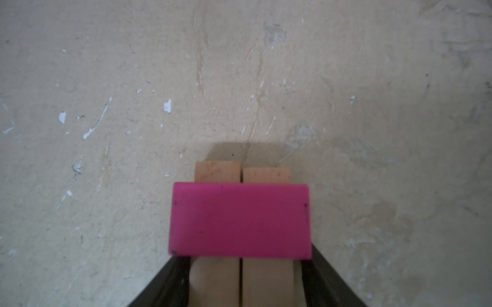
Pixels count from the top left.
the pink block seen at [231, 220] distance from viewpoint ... 7.4 centimetres
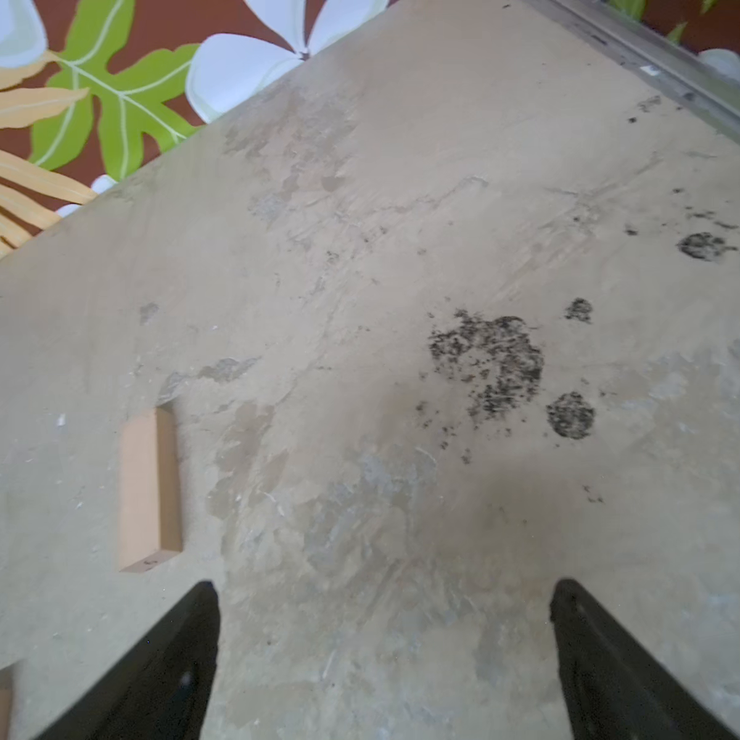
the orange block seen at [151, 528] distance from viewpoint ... 20.0 centimetres
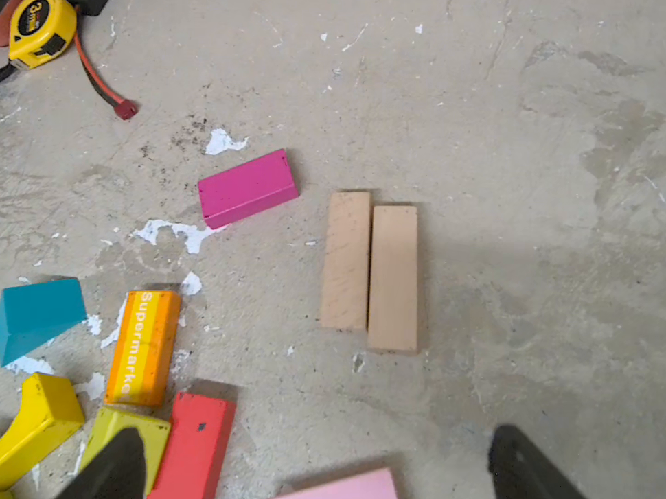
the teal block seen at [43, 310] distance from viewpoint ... 27.9 centimetres
